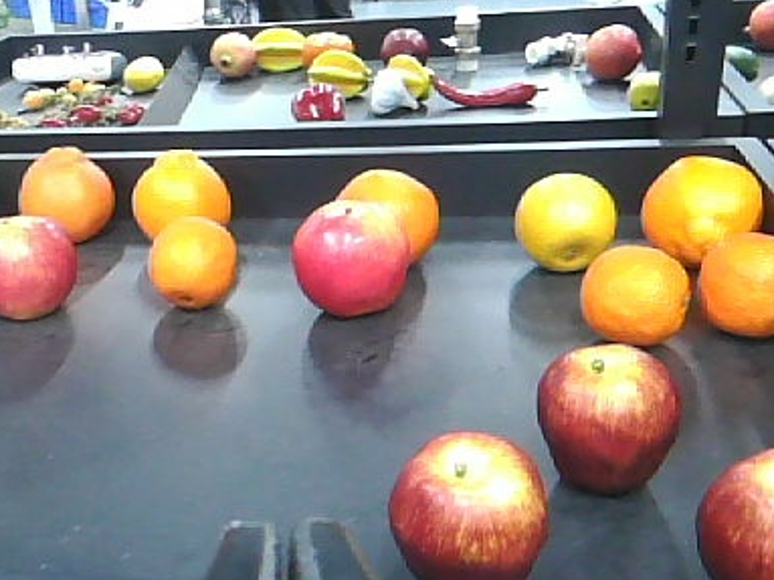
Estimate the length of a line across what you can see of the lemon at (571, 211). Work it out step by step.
Physical size: about 8.0 cm
Edges: (529, 254), (599, 184)
Size in the image = sqrt((599 - 529)^2 + (254 - 184)^2) = 99 px
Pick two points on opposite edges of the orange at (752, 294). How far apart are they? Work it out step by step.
Physical size: about 7.4 cm
Edges: (752, 233), (752, 336)
Size in the image = 336 - 233 = 103 px
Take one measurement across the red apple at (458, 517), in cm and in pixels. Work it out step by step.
Physical size: about 7.3 cm
Edges: (389, 517), (548, 517)
Size in the image = 548 - 389 = 159 px
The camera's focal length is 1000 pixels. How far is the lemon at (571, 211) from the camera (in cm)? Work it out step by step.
Depth = focal length * physical size / size in the image = 1000 * 8.0 / 99 = 80.8 cm
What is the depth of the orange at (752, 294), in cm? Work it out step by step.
Depth = focal length * physical size / size in the image = 1000 * 7.4 / 103 = 71.8 cm
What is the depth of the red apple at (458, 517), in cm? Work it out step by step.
Depth = focal length * physical size / size in the image = 1000 * 7.3 / 159 = 45.9 cm
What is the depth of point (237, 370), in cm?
74.4
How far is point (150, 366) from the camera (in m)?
0.76
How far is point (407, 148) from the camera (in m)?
1.02
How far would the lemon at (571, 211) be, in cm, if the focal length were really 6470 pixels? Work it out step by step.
Depth = focal length * physical size / size in the image = 6470 * 8.0 / 99 = 522.8 cm
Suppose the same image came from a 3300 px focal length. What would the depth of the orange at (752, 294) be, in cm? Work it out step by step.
Depth = focal length * physical size / size in the image = 3300 * 7.4 / 103 = 237.1 cm
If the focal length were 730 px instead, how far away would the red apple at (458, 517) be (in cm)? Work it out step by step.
Depth = focal length * physical size / size in the image = 730 * 7.3 / 159 = 33.5 cm
